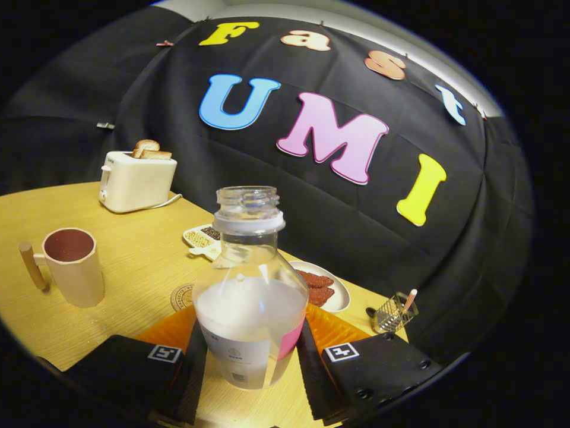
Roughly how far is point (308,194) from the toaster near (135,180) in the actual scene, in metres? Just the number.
0.533
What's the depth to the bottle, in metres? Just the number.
0.081
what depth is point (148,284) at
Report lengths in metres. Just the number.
0.239
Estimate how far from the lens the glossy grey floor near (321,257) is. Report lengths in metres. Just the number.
No glossy grey floor in view.
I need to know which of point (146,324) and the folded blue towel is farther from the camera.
Not in this picture.
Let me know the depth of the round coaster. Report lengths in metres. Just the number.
0.249
